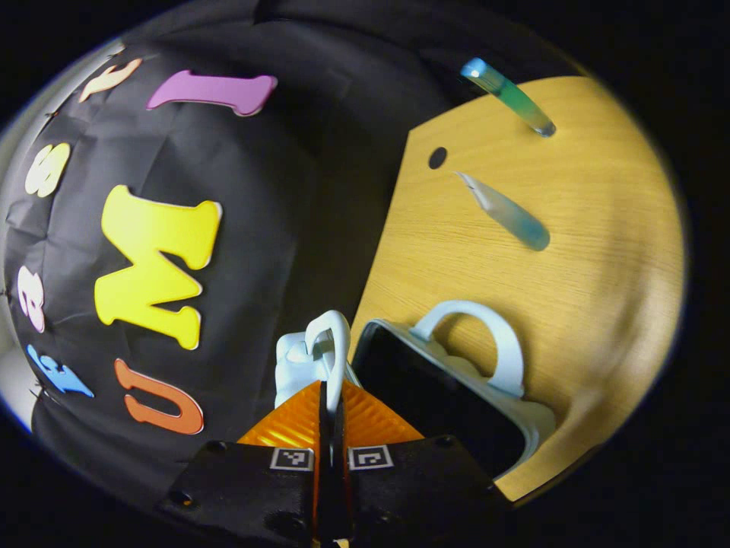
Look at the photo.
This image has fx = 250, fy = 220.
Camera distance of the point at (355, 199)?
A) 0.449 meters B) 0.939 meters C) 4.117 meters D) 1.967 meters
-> A)
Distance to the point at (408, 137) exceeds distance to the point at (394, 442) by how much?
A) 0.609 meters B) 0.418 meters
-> B)
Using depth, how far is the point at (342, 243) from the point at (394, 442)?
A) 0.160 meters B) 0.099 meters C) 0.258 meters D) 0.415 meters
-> D)
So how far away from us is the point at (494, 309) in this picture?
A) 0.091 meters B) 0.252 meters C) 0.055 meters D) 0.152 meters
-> B)
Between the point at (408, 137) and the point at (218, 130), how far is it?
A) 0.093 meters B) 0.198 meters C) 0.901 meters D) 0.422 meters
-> D)
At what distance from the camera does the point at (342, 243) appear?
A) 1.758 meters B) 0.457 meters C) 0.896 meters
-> B)
